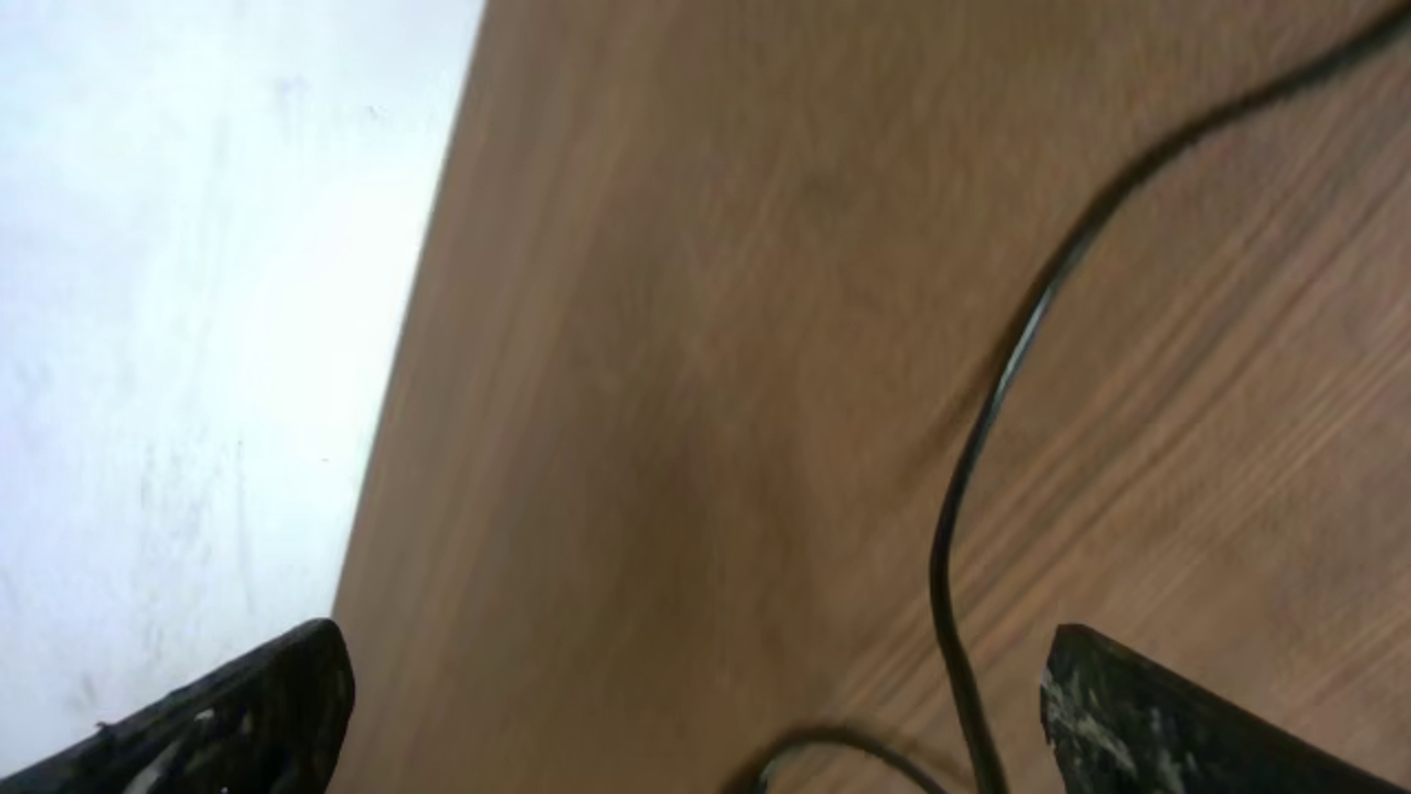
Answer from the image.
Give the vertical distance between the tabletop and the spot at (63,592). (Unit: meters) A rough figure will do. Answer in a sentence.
Its height is 0.19 metres.
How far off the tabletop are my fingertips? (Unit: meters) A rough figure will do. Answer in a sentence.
I'd estimate 0.20 metres.
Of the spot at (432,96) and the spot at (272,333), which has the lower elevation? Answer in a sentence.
The spot at (432,96) is lower.
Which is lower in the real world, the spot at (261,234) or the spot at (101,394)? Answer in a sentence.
It's the spot at (261,234).
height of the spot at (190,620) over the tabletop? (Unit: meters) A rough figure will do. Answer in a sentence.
Its height is 0.11 metres.
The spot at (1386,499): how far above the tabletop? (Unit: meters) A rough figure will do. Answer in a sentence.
Its height is 0.00 metres.
